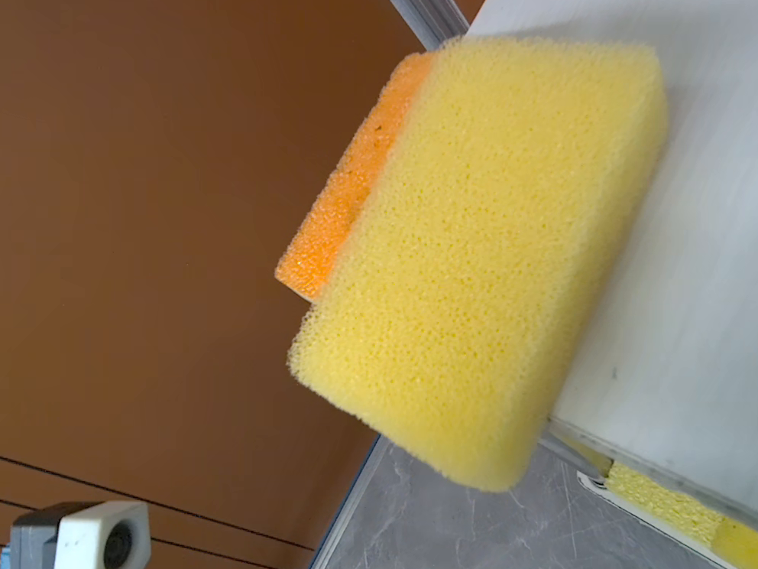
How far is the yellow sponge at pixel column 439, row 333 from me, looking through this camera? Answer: Its depth is about 13.7 centimeters.
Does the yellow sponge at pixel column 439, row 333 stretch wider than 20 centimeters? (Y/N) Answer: N
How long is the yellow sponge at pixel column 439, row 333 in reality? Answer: Roughly 11.9 centimeters at its longest.
